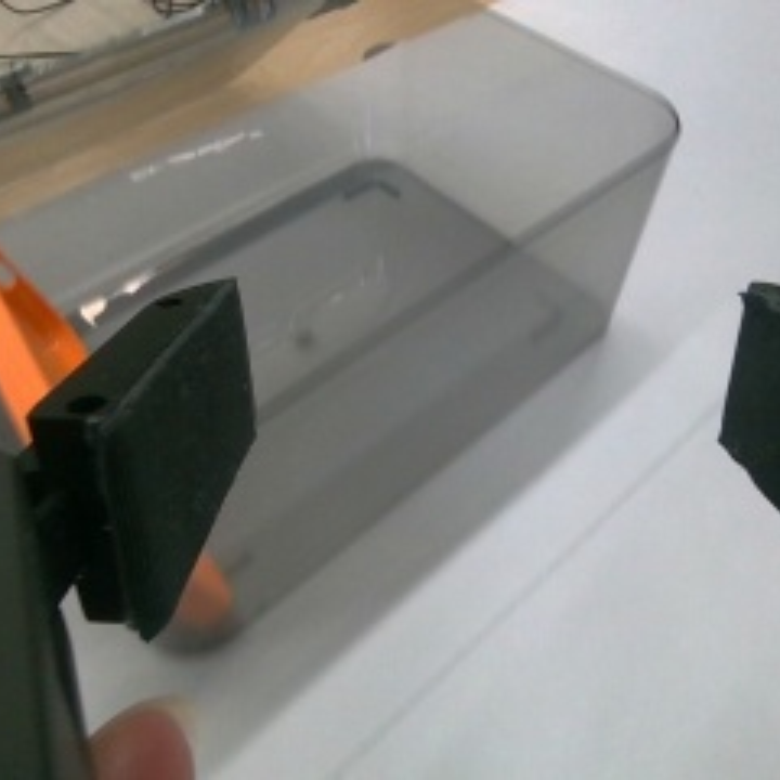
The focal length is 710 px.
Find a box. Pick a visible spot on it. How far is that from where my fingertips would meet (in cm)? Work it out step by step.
Where the fingertips would meet: at (472, 359), depth ≈ 10.8 cm
Box: at (414, 190), depth ≈ 36.0 cm
Forward = object depth - fingertip depth = 36.0 - 10.8 = 25.2 cm
Right of the fingertips ≈ -1.9 cm
Down from the fingertips ≈ -9.8 cm
Distance = √(forward² + right² + down²) = √(25.2² + (-1.9)² + (-9.8)²) = 27.1 cm
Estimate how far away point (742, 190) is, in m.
0.37
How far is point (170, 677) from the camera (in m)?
0.21
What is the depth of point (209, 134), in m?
0.32
